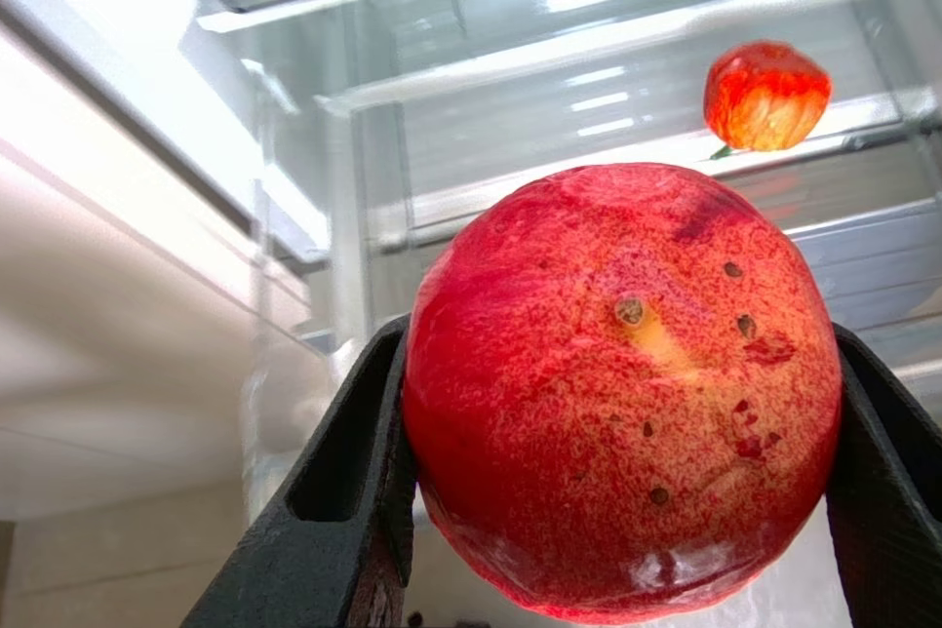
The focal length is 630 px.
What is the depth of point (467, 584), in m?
1.10
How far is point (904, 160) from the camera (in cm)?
50.1
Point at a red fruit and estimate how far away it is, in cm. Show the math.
Position in the image: (766, 94)
Edges: (762, 150), (772, 42)
Size in the image = sqrt((772 - 762)**2 + (150 - 42)**2) = 108 px
True size ~ 7.2 cm
Depth = focal length * true size / size in the image = 630 * 7.2 / 108 = 42.0 cm
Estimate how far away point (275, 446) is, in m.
0.30
